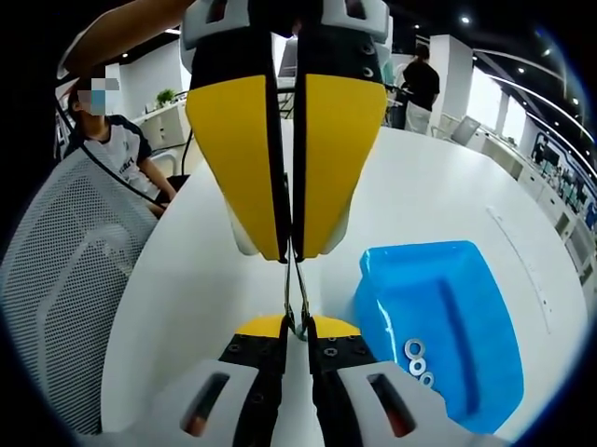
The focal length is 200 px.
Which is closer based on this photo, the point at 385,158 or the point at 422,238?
the point at 422,238

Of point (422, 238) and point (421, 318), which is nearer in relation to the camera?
point (421, 318)

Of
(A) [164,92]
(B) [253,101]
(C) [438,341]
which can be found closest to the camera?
(B) [253,101]

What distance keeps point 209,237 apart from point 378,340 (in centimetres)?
18.9

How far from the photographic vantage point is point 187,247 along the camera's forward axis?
191 mm

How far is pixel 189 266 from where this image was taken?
172mm

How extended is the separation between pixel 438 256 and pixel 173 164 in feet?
3.383

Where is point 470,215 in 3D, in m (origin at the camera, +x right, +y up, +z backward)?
(0.288, 0.020, -0.242)

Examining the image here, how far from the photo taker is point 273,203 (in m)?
0.046

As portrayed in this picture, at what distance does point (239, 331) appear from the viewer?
0.081 m

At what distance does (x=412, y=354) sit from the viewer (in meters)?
0.111

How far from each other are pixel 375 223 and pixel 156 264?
25.7 cm

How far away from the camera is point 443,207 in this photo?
0.834 feet

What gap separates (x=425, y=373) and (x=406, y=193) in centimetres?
25.4

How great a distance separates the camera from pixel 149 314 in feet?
0.423

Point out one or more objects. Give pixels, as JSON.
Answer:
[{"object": "tweezers", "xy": [292, 284]}]

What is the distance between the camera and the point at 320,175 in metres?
0.043

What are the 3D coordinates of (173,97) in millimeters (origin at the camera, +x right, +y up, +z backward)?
(-2244, 2282, -2346)
